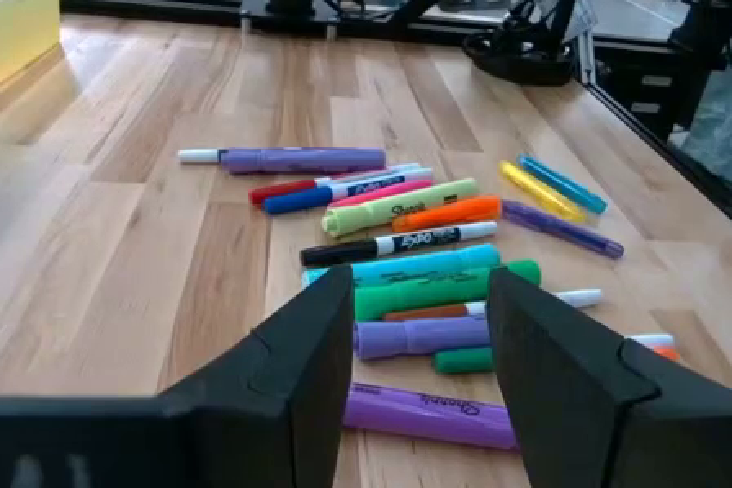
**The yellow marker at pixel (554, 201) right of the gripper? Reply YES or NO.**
YES

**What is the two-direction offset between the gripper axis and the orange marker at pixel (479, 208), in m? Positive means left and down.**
[-0.059, 0.077]

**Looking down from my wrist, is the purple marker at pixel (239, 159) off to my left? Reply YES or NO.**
YES

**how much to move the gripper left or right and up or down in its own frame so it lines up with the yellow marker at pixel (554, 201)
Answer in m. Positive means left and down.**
[-0.120, 0.080]

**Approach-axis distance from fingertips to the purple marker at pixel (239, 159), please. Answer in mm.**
285

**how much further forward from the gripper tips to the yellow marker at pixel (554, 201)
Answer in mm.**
284

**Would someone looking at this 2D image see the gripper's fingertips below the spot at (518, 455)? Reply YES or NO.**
NO

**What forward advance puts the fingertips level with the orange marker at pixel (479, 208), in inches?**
10.3

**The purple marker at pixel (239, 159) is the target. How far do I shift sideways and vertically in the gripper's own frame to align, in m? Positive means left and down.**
[0.118, 0.047]

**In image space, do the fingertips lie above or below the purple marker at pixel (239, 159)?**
below

